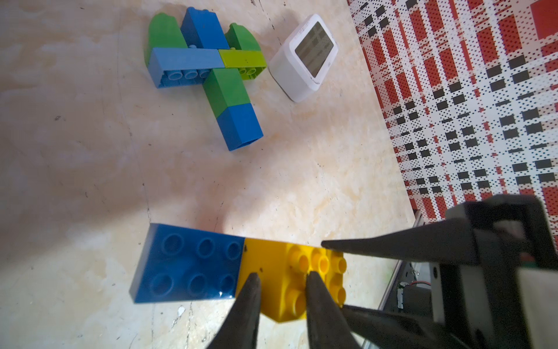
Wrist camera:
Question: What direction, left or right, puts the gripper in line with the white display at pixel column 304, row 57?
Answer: Right

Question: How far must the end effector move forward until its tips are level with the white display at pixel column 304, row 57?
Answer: Approximately 26.1 centimetres

